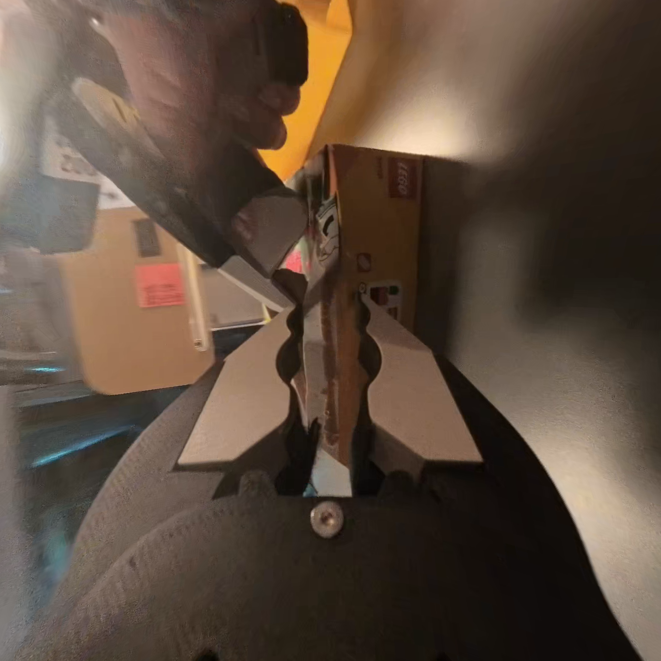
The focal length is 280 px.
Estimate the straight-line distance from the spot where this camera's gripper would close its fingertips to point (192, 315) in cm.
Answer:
43.5

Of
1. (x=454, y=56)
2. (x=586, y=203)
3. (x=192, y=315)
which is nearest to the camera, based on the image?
(x=586, y=203)

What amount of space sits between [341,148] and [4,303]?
4.050 meters

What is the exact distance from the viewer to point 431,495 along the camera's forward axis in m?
0.062

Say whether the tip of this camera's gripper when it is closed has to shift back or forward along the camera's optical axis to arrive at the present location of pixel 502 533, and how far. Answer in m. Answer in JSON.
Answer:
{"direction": "back", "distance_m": 0.100}

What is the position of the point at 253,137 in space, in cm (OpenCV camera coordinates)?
(-4.2, -10.6, 15.3)

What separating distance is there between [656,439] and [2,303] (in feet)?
13.671

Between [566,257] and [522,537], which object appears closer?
[522,537]

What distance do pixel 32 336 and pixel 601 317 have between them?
423.6 cm

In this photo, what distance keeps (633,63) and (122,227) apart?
2.088ft

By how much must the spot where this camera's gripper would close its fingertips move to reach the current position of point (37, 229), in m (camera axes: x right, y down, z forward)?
(-0.166, -0.042, 0.004)

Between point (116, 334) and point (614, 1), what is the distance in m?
0.652

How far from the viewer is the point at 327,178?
5.67 inches

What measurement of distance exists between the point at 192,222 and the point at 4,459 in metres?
3.231

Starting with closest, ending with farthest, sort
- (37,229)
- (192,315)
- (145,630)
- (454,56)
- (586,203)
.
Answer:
(145,630), (586,203), (454,56), (37,229), (192,315)

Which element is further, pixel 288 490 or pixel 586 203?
pixel 288 490

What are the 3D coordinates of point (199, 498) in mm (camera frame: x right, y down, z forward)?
(-27, 34, 56)

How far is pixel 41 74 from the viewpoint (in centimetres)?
12.7

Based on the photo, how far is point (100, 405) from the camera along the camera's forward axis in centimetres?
402.9

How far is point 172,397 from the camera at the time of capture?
14.589ft

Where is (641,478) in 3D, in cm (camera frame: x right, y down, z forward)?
(10.2, 4.8, 9.1)

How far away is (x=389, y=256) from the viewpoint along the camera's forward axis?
6.40 inches

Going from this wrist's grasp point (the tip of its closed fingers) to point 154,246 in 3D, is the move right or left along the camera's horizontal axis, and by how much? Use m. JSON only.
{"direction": "left", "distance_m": 0.322}

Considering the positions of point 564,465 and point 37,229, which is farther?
point 37,229

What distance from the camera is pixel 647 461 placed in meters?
0.089

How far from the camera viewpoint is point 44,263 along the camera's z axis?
3.342 meters

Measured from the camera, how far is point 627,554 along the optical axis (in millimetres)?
97
